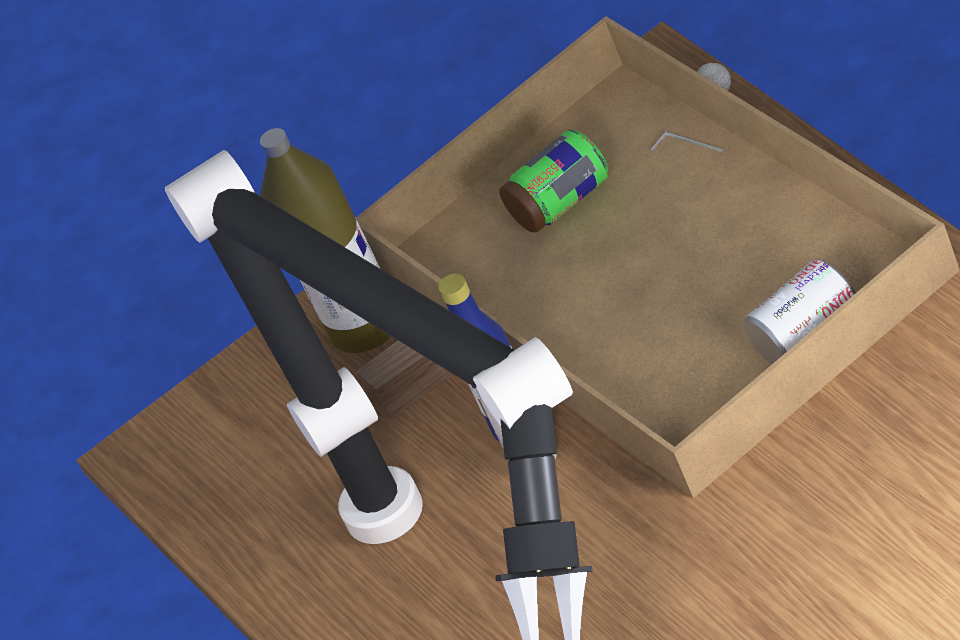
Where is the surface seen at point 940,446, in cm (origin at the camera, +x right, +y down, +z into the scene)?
(48.7, 13.4, 430.9)

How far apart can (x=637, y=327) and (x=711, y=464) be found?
0.261 metres

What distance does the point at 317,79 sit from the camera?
21.286 feet

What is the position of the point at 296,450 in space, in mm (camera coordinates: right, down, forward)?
(-208, 148, 4611)

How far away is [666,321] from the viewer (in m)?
4.560

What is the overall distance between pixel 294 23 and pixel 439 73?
1.058ft

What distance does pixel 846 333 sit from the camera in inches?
173.42

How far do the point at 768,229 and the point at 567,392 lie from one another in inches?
26.28

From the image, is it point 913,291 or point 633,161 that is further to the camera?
point 633,161

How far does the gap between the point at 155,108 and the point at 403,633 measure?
2.340 m

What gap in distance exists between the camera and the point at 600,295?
181.94 inches

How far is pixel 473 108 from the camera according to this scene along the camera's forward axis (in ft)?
20.740

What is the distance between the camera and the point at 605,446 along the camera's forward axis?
14.643 ft

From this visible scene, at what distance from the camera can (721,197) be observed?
466.7 centimetres

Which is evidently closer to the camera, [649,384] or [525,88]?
[649,384]

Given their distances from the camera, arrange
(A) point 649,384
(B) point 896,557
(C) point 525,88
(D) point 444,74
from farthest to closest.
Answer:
(D) point 444,74
(C) point 525,88
(A) point 649,384
(B) point 896,557

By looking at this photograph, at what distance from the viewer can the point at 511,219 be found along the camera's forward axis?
4754mm
